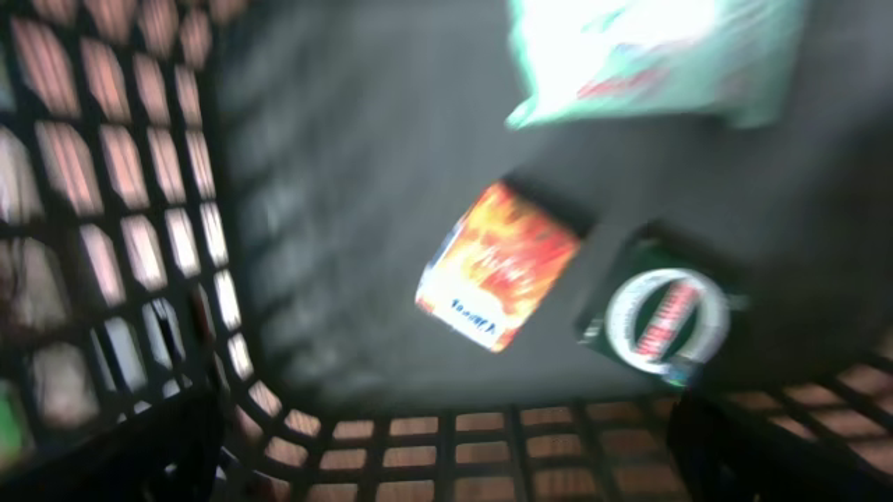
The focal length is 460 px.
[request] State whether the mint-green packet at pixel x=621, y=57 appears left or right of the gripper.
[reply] Right.
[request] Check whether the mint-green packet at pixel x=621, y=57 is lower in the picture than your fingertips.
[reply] No.
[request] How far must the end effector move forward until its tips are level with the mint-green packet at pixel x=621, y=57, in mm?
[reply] 160 mm.
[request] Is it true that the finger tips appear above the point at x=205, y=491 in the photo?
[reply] Yes.
